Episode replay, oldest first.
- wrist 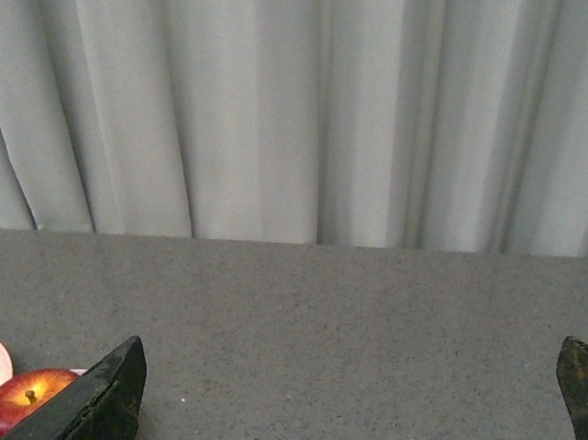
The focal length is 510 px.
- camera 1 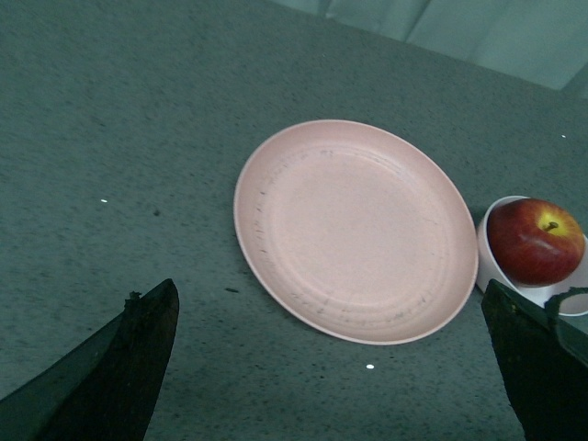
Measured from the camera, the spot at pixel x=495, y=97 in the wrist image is 582 mm away.
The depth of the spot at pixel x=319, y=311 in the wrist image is 562 mm.
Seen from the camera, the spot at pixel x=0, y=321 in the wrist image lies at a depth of 556 mm.
